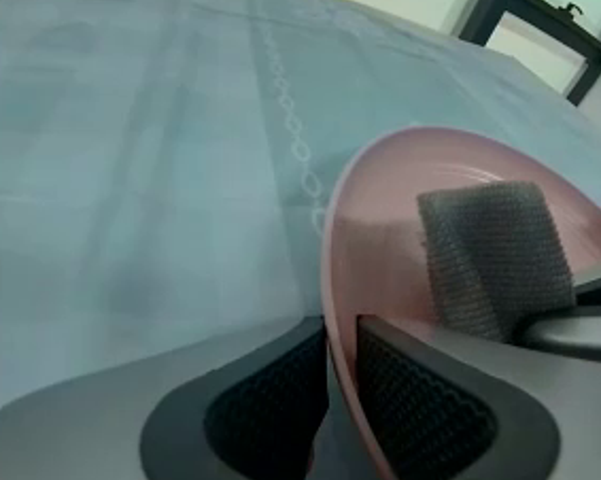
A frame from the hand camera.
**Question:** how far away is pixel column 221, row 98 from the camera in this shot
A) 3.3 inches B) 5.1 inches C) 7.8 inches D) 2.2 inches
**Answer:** C)

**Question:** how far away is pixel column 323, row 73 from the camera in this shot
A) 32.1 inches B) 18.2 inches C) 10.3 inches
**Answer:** C)

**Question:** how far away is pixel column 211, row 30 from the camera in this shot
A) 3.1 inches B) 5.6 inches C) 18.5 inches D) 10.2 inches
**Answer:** D)

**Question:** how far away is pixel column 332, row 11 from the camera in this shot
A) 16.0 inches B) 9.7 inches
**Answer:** A)

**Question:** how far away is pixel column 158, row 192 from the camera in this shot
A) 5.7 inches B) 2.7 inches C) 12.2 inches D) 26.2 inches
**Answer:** A)

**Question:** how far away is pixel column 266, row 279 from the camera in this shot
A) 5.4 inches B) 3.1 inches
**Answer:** A)

